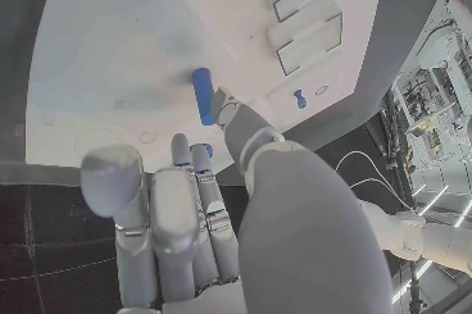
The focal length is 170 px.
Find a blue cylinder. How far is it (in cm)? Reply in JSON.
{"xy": [203, 86], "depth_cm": 12.8}
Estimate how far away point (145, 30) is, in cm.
8.9
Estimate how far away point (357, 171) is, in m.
0.670
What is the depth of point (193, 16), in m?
0.097
